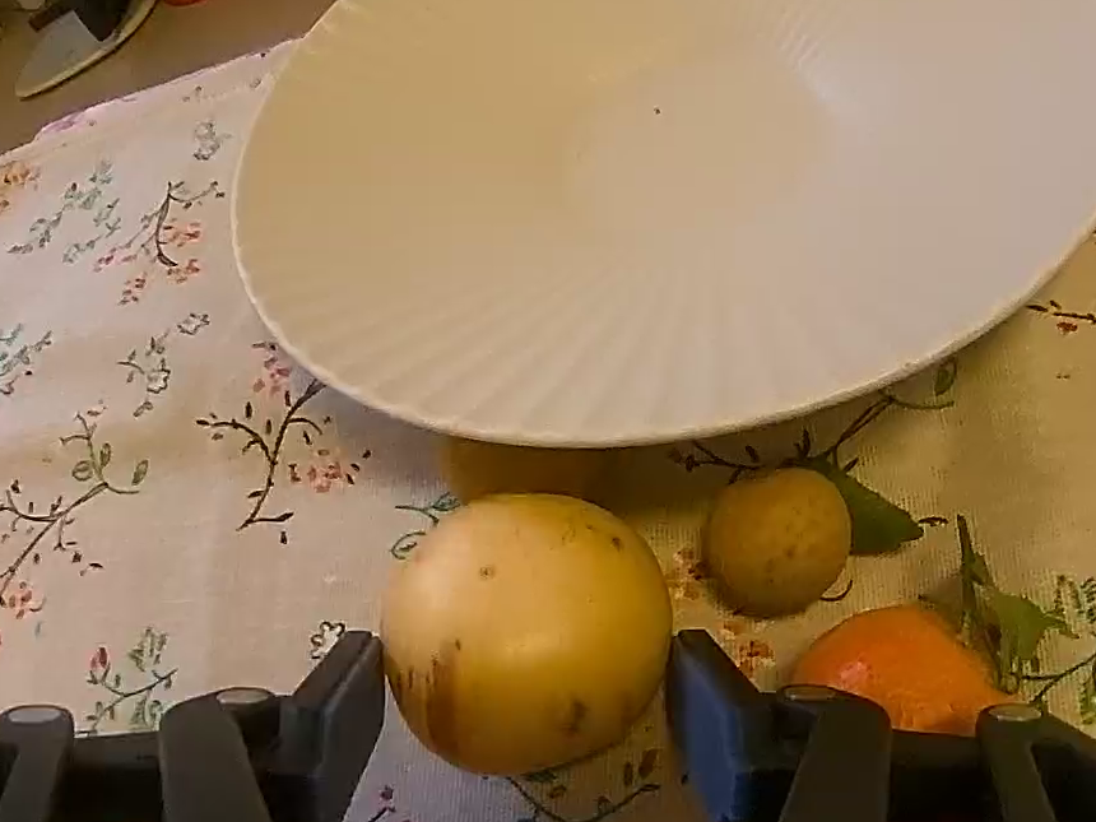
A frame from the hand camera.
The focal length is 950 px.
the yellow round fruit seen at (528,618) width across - 0.041 m
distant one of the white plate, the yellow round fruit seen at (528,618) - The white plate
